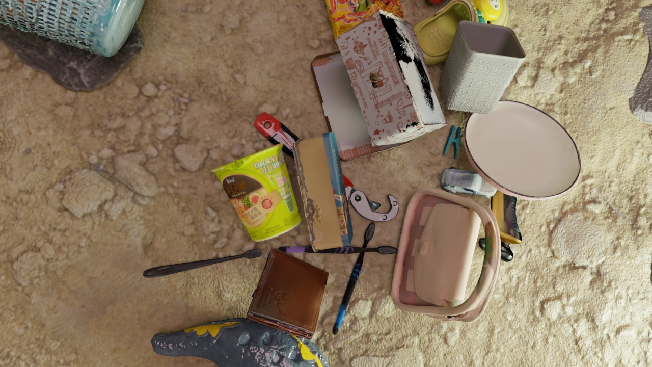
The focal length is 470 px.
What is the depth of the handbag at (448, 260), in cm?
65.6
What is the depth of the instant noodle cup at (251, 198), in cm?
69.4
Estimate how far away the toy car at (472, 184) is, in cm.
76.5
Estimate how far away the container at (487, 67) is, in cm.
73.5
